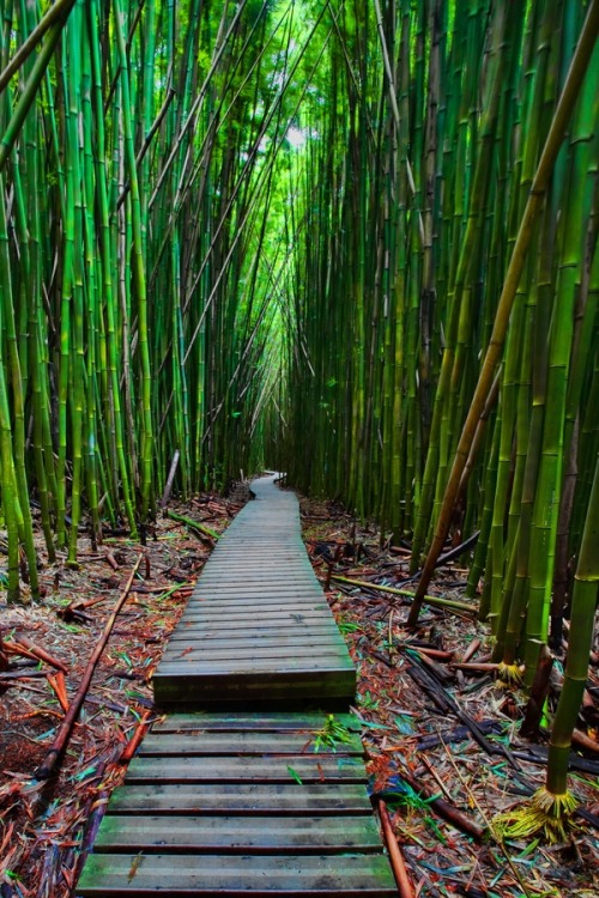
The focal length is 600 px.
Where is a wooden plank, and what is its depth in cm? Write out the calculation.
Pixel: (237, 833)
Endpoints: (98, 833), (379, 833)
Span in pixels = 379 − 98 = 281 px
Real span ≈ 92.2 cm
Depth = focal length × real span / span in pixels = 600 × 92.2 / 281 = 196.9 cm
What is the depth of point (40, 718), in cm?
249.5
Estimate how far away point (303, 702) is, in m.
2.741
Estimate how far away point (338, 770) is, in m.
2.257
